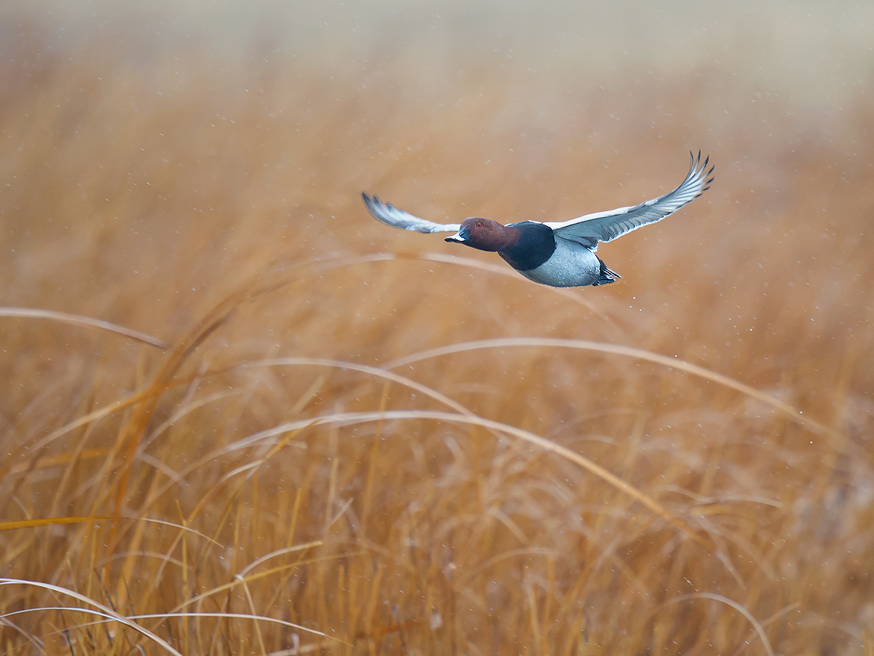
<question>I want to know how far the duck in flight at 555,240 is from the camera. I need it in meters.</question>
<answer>1.650 meters.</answer>
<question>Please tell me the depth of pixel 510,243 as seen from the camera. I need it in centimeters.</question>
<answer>152.6 centimeters.</answer>
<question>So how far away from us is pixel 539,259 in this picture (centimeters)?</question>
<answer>155.4 centimeters.</answer>
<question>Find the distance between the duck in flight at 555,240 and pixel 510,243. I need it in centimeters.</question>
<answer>16.3 centimeters.</answer>
